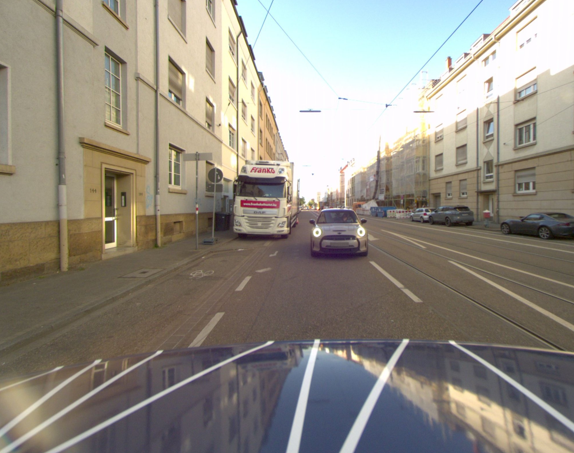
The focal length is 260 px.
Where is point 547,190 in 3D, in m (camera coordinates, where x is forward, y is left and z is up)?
(14.06, -15.90, 2.17)

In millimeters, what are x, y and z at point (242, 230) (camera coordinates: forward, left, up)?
(11792, 1845, -149)

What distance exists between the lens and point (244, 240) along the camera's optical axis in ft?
42.4

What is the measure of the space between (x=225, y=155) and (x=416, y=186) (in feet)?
86.6

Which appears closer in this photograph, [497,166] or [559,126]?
[559,126]

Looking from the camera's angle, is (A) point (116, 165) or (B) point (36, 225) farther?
(A) point (116, 165)

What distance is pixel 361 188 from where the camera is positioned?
58.7 meters

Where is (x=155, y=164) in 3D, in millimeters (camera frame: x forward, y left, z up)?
(9411, 4397, 2146)

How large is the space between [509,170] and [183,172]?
69.3ft

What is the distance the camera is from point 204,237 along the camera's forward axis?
13.6 m

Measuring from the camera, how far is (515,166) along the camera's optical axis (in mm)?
16365

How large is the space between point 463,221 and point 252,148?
769 inches

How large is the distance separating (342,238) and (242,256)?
3591mm

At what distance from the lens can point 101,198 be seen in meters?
7.32

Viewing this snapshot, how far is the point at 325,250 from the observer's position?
7245mm

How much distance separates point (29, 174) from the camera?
18.2 feet

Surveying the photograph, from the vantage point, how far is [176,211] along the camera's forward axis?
36.9 feet

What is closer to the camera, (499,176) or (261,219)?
(261,219)

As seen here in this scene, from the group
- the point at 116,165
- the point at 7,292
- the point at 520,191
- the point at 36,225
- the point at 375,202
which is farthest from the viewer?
the point at 375,202

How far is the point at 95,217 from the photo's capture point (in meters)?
7.14

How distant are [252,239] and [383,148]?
1398 inches

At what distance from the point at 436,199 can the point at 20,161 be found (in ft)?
107

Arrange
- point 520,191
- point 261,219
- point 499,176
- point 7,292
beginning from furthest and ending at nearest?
point 499,176
point 520,191
point 261,219
point 7,292
